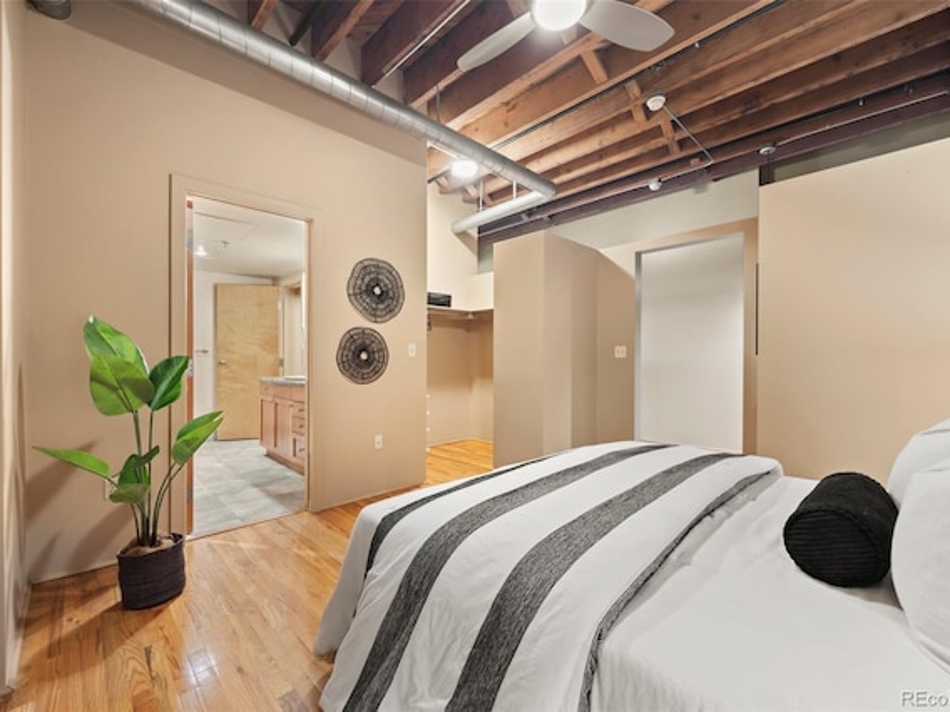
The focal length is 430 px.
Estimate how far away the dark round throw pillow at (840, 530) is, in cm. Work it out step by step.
Edge pixels: (840, 472), (840, 588)
Physical size ~ 27.2 cm
Apparent size = 588 - 472 = 116 px
Distance from the camera = focal length * physical size / apparent size = 430 * 27.2 / 116 = 100.8 cm
